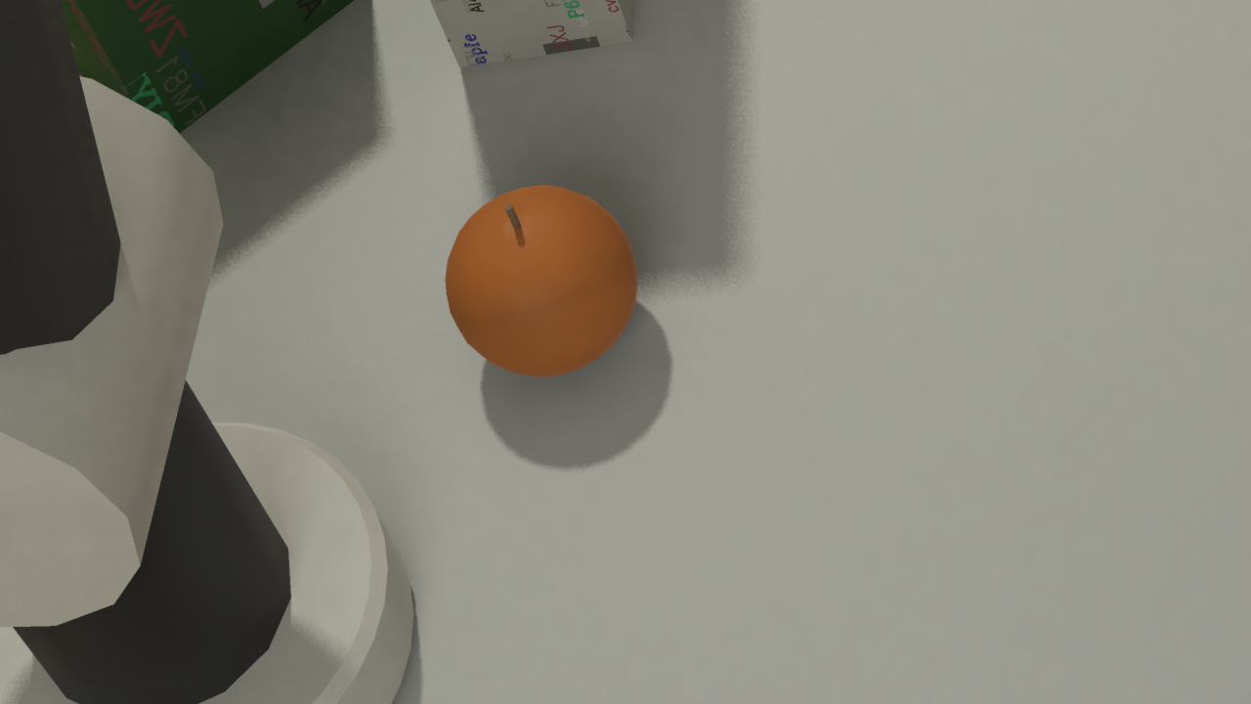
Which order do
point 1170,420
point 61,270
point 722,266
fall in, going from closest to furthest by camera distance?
point 61,270
point 1170,420
point 722,266

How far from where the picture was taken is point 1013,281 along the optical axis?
105.8 centimetres

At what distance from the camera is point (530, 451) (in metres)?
1.07

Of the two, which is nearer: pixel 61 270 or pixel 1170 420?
pixel 61 270

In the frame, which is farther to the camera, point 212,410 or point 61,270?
point 212,410

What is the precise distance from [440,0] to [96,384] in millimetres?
321

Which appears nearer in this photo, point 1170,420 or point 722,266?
point 1170,420

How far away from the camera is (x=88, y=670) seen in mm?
977

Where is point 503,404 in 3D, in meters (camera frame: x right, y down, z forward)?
(-0.040, 0.017, 1.081)

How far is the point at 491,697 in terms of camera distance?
1.01 metres

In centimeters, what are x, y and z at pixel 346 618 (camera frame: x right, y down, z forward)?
(-8.6, 8.2, 100.1)

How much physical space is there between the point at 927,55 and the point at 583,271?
16.3 centimetres

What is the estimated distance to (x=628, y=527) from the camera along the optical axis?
3.406 ft

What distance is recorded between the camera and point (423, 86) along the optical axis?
117.7 cm

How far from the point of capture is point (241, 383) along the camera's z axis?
111.5 cm

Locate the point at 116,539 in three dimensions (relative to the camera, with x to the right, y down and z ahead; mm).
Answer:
(-137, 50, 878)

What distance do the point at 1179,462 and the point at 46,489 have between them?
352 mm

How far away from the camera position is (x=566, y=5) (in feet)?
3.77

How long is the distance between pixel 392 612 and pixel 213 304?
0.577 ft

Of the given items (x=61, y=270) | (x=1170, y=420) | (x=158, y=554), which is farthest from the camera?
(x=1170, y=420)

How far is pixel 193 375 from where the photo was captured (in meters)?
1.12

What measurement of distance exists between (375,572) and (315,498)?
3.7 centimetres

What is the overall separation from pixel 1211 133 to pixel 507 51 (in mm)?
256
